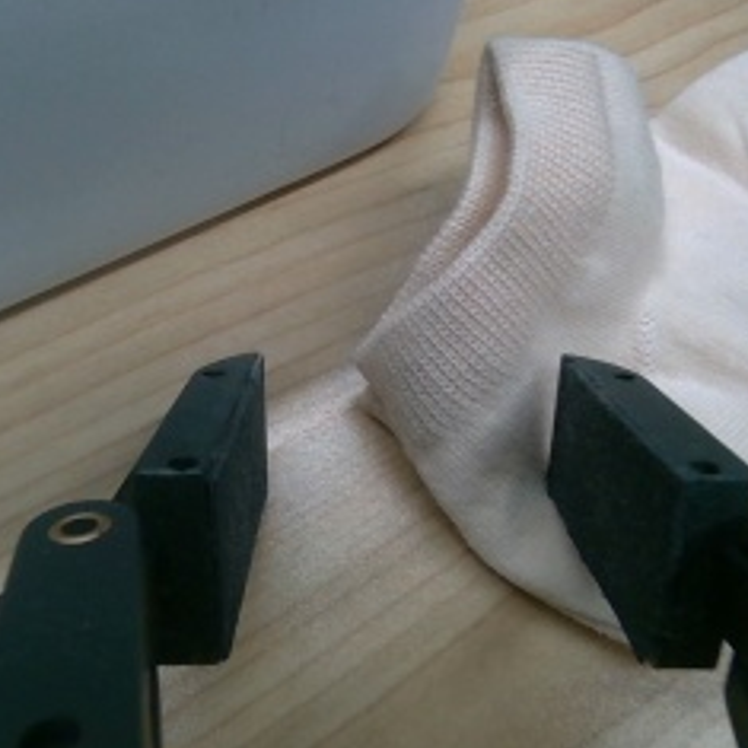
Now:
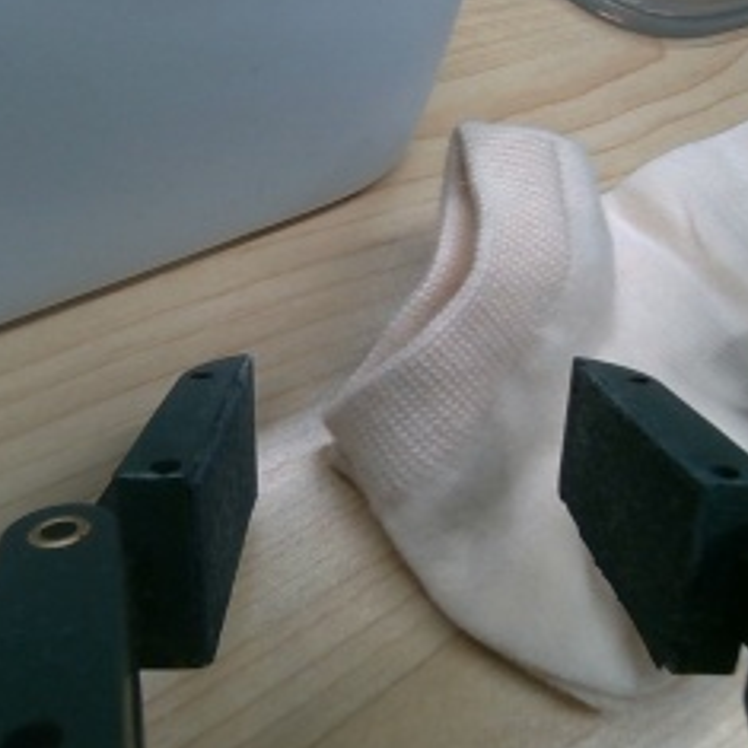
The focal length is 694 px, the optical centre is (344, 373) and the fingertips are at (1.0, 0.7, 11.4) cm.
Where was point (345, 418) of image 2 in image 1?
[376, 359]
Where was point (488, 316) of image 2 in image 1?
[525, 245]
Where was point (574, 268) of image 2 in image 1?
[618, 191]
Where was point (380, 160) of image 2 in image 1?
[410, 102]
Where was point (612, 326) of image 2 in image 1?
[661, 256]
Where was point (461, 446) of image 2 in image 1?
[498, 386]
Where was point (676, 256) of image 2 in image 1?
[730, 178]
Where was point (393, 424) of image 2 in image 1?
[425, 364]
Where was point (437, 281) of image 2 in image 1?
[470, 209]
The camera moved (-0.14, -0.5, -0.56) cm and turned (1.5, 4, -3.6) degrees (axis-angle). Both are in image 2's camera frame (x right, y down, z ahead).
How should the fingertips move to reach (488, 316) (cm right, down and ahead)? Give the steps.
Match in image 1: (525, 245)
Lens distortion: small
Corrected for the turn = (525, 245) rotated by (-1.5, -4, 3.6) degrees = (480, 275)
Disparity in y = 275 - 316 = -41 px
Pixels from centre = 275 - 373 = -98 px
Depth = (focal length * move down - pixels from centre * move ahead) / disparity = (694 * (-0.5) - (-98) * (-0.56)) / (-41) = (-347 - 54.88) / (-41) = -401.88 / (-41) = 9.8 cm
Right of the camera = (x - centre x) * depth / focal length = (488 - 344) * 9.8 / 694 = 2.0 cm
Down from the camera = (y - centre y) * depth / focal length = (316 - 373) * 9.8 / 694 = -0.8 cm
From the fingertips = (right, down, depth) - fingertips = (2.0, -0.8, 9.8) - (1.0, 0.7, 11.4) = (1.0, -1.5, -1.6) cm
Would the fingertips close on that exact spot? no
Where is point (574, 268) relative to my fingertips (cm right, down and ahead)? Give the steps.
Match in image 1: (618, 191)
Lens distortion: small
Corrected for the turn = (618, 191) rotated by (-1.5, -4, 3.6) degrees = (572, 230)
Disparity in y = 230 - 268 = -38 px
Pixels from centre = 230 - 373 = -143 px
Depth = (focal length * move down - pixels from centre * move ahead) / disparity = (694 * (-0.5) - (-143) * (-0.56)) / (-38) = (-347 - 80.08) / (-38) = -427.08 / (-38) = 11.2 cm
Right of the camera = (x - centre x) * depth / focal length = (574 - 344) * 11.2 / 694 = 3.7 cm
Down from the camera = (y - centre y) * depth / focal length = (268 - 373) * 11.2 / 694 = -1.7 cm
From the fingertips = (right, down, depth) - fingertips = (3.7, -1.7, 11.2) - (1.0, 0.7, 11.4) = (2.7, -2.4, -0.2) cm
Would the fingertips close on that exact spot? no
